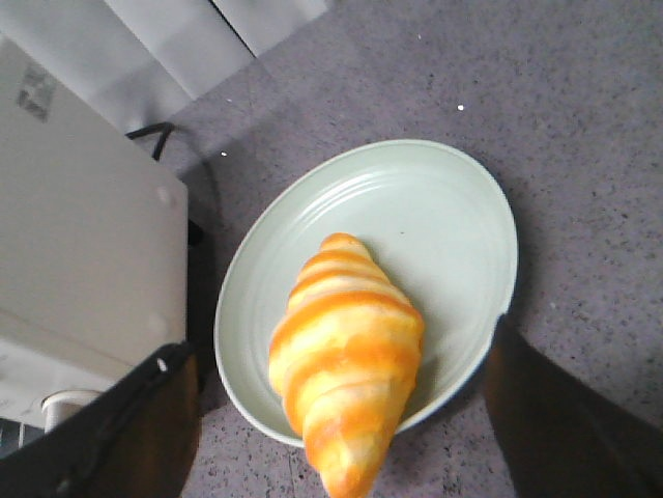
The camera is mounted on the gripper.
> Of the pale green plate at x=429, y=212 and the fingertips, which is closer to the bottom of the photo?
The fingertips.
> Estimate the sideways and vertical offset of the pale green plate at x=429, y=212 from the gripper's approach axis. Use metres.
0.058 m to the right, 0.026 m down.
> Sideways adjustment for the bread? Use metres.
0.004 m to the right.
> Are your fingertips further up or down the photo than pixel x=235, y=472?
Up.
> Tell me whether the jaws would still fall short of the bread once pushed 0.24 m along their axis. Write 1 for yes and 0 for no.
0
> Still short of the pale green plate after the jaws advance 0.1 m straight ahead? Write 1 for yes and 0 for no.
1
